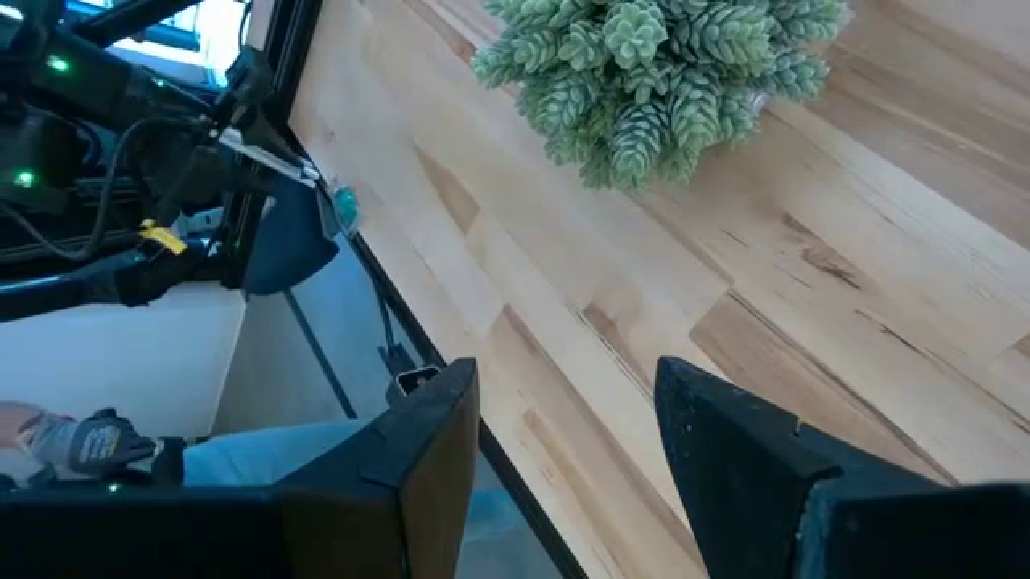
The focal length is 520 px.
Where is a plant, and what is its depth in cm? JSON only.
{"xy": [646, 73], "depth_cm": 19.1}
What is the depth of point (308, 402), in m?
2.62
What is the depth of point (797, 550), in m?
0.06
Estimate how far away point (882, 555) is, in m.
0.05
